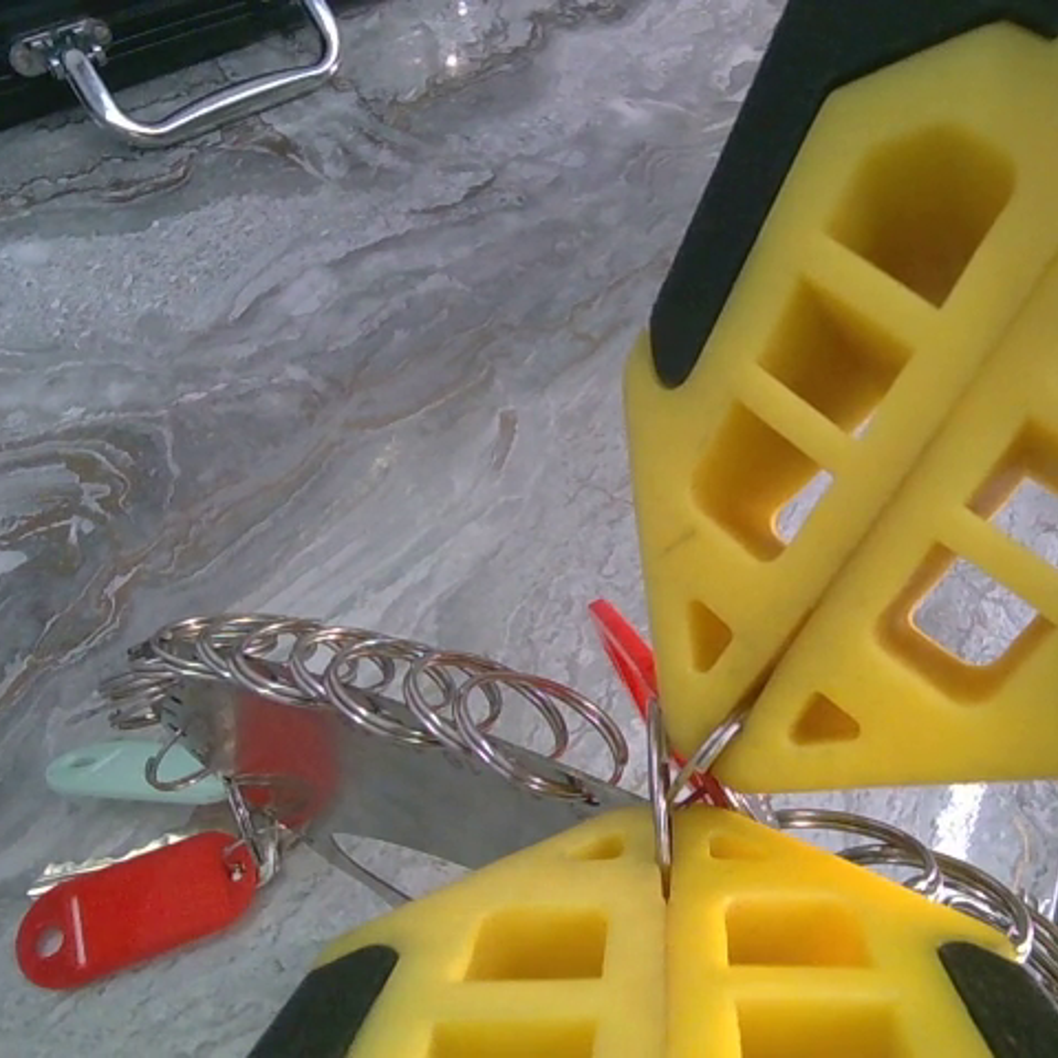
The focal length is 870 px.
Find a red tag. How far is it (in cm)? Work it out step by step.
Location: (137, 909)
Opposite edges: (118, 865), (154, 957)
Span in pixels = sqrt((154 - 118)**2 + (957 - 865)**2) = 99 px
Actual span ~ 2.1 cm
Depth = focal length * actual span / span in pixels = 870 * 2.1 / 99 = 18.5 cm
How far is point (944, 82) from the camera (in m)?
0.056
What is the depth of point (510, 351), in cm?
29.5
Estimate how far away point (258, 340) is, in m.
0.283
